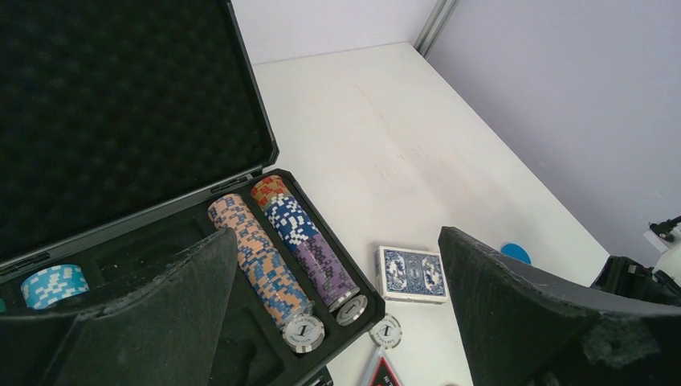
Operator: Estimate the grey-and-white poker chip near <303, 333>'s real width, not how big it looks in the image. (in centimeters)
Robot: 3.7
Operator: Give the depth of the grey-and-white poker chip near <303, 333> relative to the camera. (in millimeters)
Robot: 327
